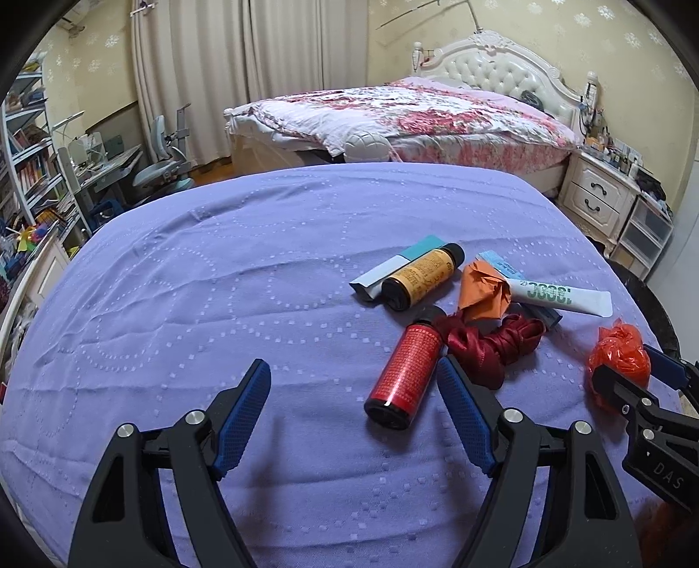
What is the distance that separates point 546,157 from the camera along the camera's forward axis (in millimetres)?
952

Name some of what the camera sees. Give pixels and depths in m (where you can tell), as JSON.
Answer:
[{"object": "teal-and-white box", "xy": [391, 268]}, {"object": "crumpled orange paper", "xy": [483, 291], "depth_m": 0.141}, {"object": "dark red ribbon", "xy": [494, 345], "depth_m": 0.128}, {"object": "yellow-labelled bottle", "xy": [420, 278], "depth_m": 0.161}, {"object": "red bottle", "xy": [402, 372], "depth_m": 0.117}, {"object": "white tube", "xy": [564, 297], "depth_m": 0.133}]

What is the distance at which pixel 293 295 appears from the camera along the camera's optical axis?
0.18 metres

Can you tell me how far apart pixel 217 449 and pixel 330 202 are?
0.835 feet

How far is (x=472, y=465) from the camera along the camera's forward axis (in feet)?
0.33

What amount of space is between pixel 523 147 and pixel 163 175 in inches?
87.28

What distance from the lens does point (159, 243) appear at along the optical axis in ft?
0.79

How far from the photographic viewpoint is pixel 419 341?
129 millimetres

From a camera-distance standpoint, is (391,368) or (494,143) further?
(494,143)

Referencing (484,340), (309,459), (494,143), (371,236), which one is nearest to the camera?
(309,459)

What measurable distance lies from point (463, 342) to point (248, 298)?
14.3cm

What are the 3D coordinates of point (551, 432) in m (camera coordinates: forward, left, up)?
(0.063, -0.067, -0.047)

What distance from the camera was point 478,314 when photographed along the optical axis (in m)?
0.14

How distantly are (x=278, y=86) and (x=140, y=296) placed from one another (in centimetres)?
280.4

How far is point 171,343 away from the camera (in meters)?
0.15

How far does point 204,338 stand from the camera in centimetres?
15.7

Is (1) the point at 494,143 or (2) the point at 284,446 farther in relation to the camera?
(1) the point at 494,143

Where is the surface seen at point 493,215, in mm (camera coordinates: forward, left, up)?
(250, -150, 84)
